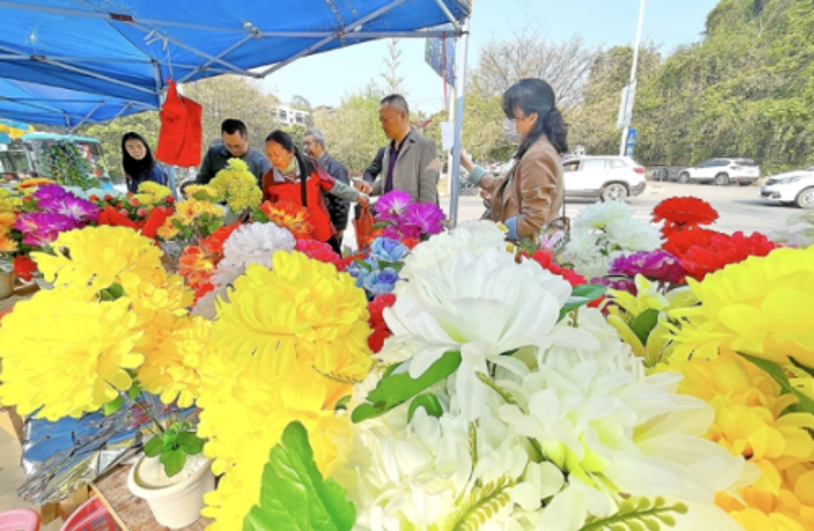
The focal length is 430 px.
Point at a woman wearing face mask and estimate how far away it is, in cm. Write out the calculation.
Position in the image: (529, 162)
Endpoints: (518, 238), (536, 80)
Span in pixels = sqrt((536 - 518)**2 + (238 - 80)**2) = 159 px
True span ~ 72.2 cm
Distance = focal length * true span / span in pixels = 430 * 72.2 / 159 = 195.3 cm
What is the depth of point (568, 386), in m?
0.576
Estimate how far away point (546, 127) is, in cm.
197.3
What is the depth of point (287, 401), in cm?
74.7
